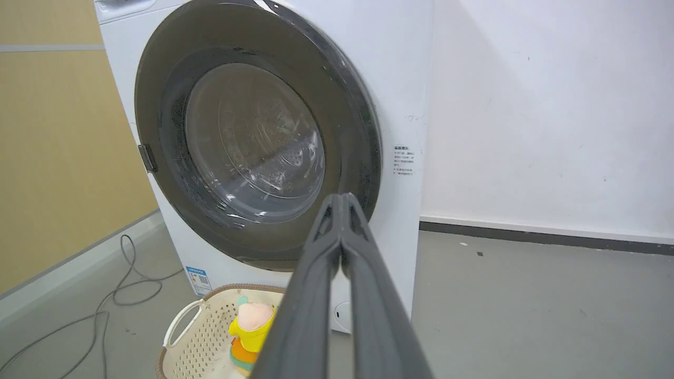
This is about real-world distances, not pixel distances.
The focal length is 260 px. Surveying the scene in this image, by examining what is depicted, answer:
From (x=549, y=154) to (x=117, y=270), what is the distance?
1.554 m

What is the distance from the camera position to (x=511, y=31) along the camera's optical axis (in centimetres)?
68.8

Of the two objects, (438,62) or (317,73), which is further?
(438,62)

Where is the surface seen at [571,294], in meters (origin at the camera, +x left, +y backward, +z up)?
(-0.660, -0.697, -0.298)

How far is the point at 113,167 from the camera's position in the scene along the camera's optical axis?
3.302 feet

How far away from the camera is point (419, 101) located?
357 mm

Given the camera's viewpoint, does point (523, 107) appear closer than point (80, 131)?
Yes

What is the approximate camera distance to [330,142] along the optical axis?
40.3 cm

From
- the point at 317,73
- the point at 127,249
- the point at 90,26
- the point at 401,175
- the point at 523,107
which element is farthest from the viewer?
the point at 127,249

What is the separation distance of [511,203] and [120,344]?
1.254 meters

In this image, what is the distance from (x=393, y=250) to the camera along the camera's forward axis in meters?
0.477

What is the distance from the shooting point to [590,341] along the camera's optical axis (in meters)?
0.573

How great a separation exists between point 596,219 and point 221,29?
3.814ft

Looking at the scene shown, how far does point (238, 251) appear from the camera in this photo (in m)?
0.562

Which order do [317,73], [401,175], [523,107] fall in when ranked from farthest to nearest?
[523,107]
[401,175]
[317,73]

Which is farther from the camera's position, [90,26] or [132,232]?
[132,232]

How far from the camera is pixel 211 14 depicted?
0.353 m

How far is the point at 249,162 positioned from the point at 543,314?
0.829 meters

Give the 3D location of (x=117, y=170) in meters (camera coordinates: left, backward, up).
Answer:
(0.888, -1.021, 0.074)

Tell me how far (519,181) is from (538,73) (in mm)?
331

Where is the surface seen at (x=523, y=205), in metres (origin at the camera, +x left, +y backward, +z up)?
(-0.635, -0.866, -0.058)

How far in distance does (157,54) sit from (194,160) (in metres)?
0.211

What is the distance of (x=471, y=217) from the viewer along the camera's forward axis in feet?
3.082
